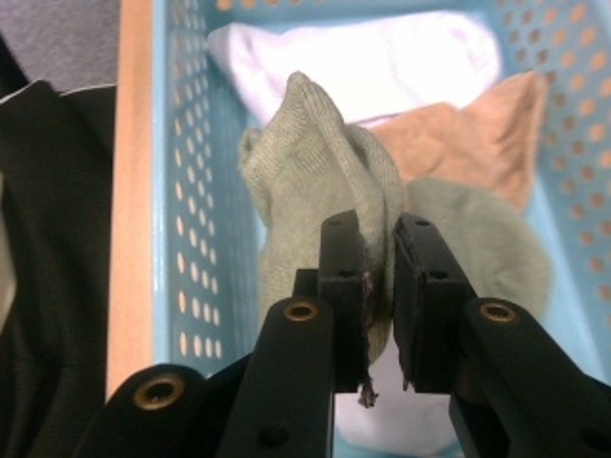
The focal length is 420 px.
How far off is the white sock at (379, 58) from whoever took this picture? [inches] 10.2 in
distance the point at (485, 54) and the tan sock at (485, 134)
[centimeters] 6.3 cm
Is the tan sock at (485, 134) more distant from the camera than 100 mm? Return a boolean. True
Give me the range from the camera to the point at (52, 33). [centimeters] 98.4 cm
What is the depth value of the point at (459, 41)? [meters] 0.264 m
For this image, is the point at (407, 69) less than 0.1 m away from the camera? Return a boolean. False
